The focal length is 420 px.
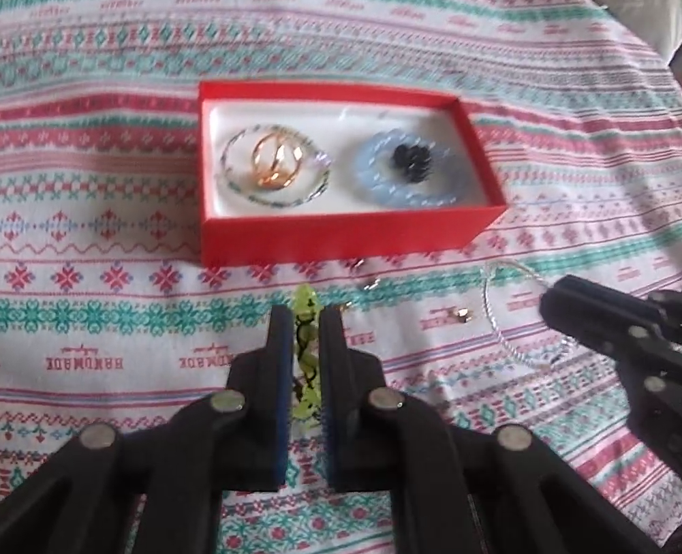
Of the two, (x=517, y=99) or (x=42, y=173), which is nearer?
(x=42, y=173)

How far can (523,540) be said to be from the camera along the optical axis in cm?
5.1

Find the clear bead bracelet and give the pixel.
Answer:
[512,324]

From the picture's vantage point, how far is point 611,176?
382 mm

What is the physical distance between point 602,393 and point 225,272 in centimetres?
28.8

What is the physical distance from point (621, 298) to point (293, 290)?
0.173 metres

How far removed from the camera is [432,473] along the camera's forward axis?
0.062 metres

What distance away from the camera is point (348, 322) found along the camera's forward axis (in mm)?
248

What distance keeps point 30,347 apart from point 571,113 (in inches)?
20.90

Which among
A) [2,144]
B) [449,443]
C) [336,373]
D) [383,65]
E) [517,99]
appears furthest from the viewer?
[517,99]

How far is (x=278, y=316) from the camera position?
4.57 inches

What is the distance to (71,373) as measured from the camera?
175mm

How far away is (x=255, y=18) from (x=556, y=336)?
1.174ft

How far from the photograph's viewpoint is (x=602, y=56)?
412 mm

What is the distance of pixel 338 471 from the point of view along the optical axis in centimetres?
7.1

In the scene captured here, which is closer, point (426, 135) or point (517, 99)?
point (426, 135)

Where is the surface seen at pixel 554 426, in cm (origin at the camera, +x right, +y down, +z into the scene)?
(14.5, 10.6, 24.6)

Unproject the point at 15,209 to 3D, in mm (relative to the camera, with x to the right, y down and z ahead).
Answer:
(-189, -33, 188)
